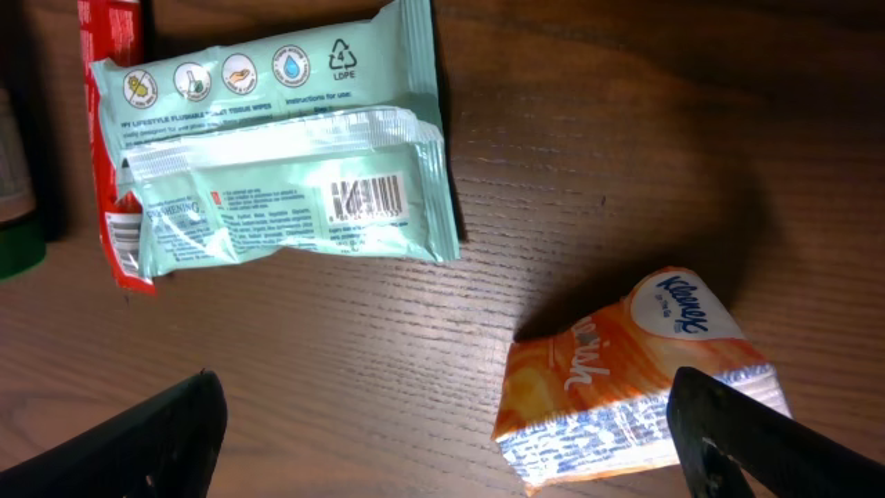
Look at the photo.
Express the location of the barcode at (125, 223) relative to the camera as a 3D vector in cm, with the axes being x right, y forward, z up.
(-13.2, 18.7, 1.0)

